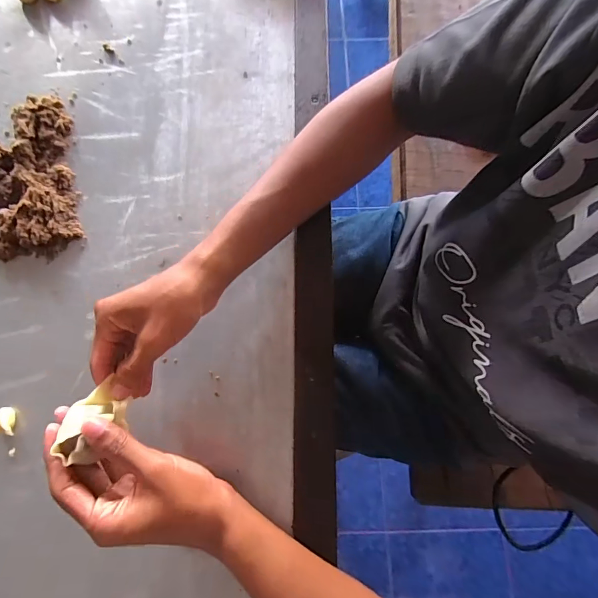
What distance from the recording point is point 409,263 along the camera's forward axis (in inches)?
17.54

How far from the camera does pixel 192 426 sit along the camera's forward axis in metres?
0.33

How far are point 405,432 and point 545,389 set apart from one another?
201mm

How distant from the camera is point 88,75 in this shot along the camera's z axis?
0.39 metres

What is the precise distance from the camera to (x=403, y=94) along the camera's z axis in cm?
30.7

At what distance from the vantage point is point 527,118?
258mm

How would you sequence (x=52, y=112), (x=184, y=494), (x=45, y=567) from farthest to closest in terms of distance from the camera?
1. (x=52, y=112)
2. (x=45, y=567)
3. (x=184, y=494)

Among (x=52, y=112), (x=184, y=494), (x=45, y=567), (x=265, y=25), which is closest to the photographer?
(x=184, y=494)

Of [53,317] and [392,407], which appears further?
[392,407]

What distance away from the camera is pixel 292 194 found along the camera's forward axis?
31.3 centimetres

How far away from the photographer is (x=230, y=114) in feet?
1.29

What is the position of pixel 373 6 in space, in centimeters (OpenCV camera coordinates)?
(23.9, -99.0, 133.3)

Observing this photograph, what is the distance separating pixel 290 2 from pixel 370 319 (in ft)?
1.21

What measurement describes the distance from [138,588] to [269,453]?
0.508 feet

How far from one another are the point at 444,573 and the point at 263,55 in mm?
1202

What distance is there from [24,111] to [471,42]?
1.323 ft

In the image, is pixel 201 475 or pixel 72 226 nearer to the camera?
pixel 201 475

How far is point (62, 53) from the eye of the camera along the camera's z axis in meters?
0.39

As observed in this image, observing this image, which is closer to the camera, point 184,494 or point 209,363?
point 184,494

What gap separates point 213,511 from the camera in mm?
245

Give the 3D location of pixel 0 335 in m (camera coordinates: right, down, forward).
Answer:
(-0.281, 0.035, 0.322)

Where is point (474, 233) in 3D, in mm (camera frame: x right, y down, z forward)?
(135, -51, 314)
